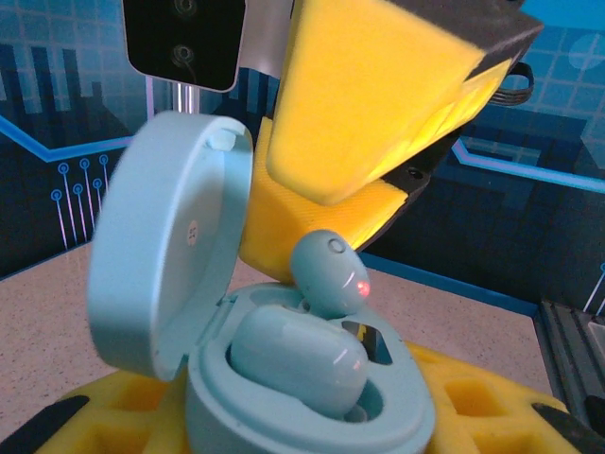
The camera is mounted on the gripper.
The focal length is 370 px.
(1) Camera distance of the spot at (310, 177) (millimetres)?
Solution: 66 millimetres
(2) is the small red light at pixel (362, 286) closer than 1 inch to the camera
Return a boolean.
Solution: False
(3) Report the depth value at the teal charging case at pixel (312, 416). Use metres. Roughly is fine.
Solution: 0.05 metres
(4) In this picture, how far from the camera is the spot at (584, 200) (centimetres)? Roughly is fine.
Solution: 54 centimetres
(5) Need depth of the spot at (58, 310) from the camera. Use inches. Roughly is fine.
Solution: 18 inches
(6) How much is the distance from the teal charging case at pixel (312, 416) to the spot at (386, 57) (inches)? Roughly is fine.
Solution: 2 inches
